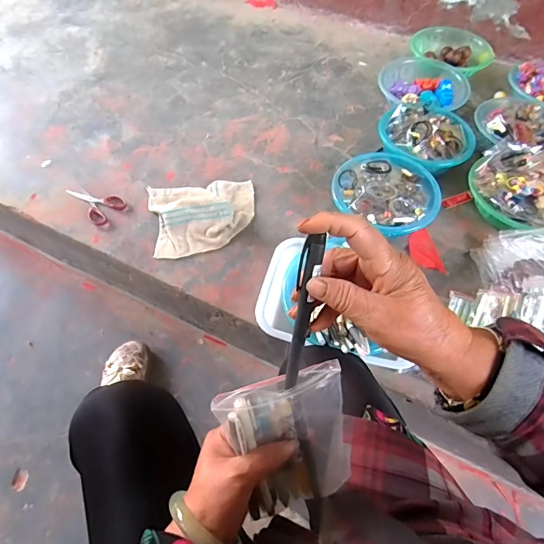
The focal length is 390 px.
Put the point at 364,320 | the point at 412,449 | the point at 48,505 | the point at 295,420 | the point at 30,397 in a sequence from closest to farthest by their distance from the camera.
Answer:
the point at 364,320 < the point at 295,420 < the point at 412,449 < the point at 48,505 < the point at 30,397

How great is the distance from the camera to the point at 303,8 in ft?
4.718

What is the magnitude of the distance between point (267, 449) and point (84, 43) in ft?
4.714

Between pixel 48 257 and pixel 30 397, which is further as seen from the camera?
pixel 48 257

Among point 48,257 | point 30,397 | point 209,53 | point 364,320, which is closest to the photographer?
point 364,320

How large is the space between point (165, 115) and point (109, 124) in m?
0.152

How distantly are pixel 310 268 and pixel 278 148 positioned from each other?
0.794 meters

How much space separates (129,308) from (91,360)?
144mm

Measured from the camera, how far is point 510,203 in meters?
0.796

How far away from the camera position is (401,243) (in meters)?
0.839

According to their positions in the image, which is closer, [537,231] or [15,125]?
[537,231]

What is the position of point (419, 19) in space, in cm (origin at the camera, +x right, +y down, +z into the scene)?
(50.0, -85.5, 130.8)

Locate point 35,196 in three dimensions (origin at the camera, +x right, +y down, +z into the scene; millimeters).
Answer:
(-546, -174, 890)

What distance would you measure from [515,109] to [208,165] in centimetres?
79.7

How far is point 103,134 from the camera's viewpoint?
1017 mm

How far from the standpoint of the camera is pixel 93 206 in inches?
34.47

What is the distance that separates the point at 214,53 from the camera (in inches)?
48.93

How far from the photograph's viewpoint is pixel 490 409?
0.261 metres

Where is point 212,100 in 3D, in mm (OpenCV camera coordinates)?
(-170, -494, 1109)

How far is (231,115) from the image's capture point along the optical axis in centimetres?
108.1

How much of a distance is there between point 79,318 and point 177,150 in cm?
48.2

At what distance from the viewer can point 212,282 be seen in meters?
0.789

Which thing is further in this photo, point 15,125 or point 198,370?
point 15,125
